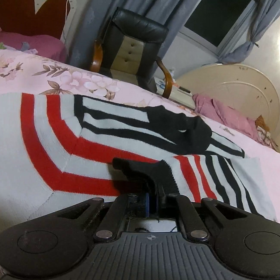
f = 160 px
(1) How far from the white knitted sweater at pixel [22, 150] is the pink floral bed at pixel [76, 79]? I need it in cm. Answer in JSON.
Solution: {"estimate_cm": 16.4}
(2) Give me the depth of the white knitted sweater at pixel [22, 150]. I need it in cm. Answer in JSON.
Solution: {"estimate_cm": 13.1}
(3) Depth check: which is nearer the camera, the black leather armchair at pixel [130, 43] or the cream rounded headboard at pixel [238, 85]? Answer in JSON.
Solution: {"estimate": "black leather armchair"}
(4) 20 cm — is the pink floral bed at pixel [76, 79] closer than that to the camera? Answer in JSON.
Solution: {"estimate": false}
